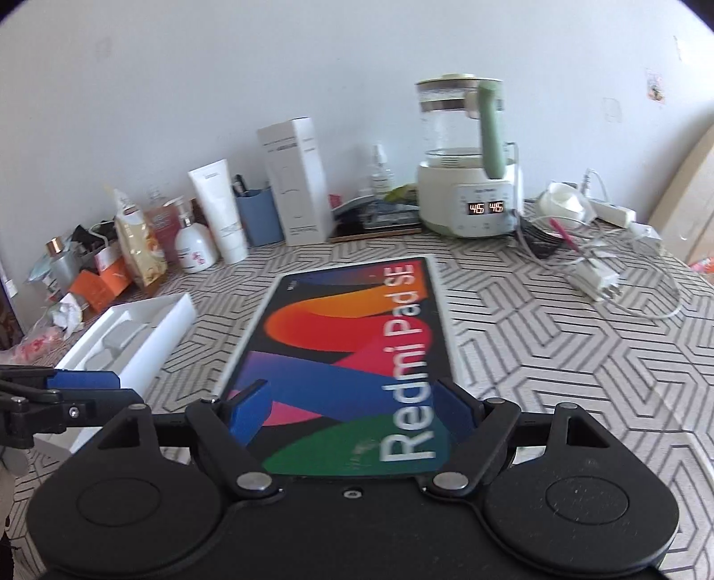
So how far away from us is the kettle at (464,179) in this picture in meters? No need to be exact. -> 0.40
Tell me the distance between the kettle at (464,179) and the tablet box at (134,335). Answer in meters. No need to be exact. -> 0.48
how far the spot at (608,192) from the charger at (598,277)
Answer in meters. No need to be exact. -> 0.52
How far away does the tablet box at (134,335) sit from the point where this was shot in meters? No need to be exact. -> 0.37
